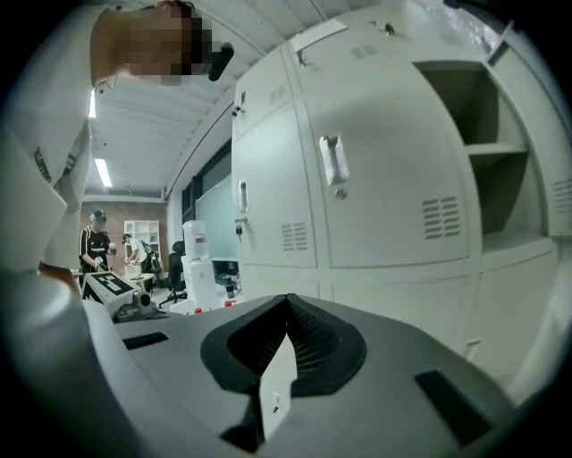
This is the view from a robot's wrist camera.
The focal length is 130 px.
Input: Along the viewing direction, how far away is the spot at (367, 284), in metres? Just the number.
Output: 0.220
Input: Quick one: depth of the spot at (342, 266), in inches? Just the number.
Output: 9.7
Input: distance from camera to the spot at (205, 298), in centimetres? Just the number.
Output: 130.5
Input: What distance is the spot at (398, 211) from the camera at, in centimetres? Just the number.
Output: 18.8
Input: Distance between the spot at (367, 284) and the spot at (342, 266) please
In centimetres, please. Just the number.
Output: 5.8
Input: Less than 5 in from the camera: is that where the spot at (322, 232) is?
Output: No.
